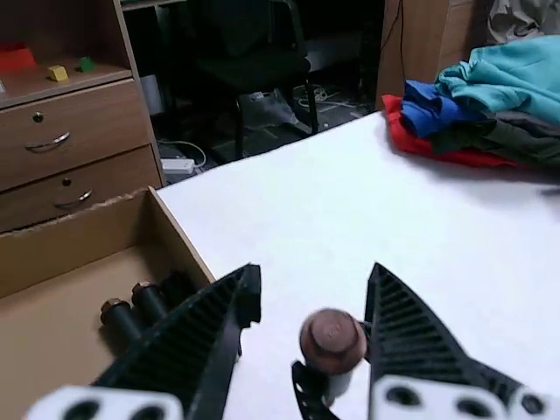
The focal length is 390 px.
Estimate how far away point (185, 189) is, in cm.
42.6
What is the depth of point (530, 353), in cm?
26.2
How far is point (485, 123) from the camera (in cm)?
39.9
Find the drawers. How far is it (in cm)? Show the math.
Pixel: (61, 131)
Opposite edges: (57, 96), (78, 166)
Size in the image = sqrt((78 - 57)^2 + (166 - 96)^2) = 73 px
Physical size ≈ 19.2 cm
Distance = focal length * physical size / size in the image = 390 * 19.2 / 73 = 102.6 cm
